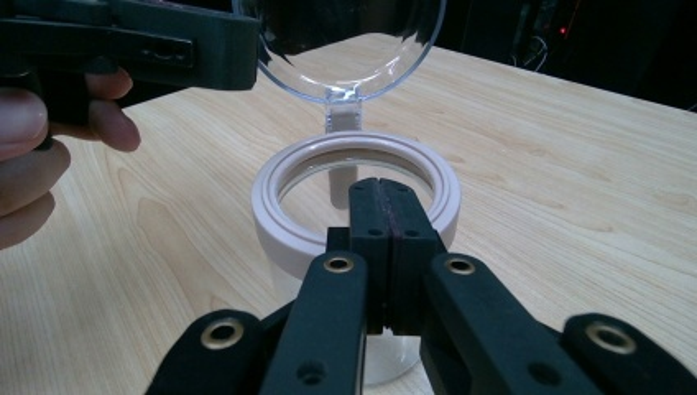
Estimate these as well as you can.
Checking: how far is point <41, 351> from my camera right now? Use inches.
It's about 7.3 in away.
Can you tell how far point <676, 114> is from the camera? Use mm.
Somewhere near 355 mm.
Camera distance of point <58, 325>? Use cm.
It's about 19.8 cm away.
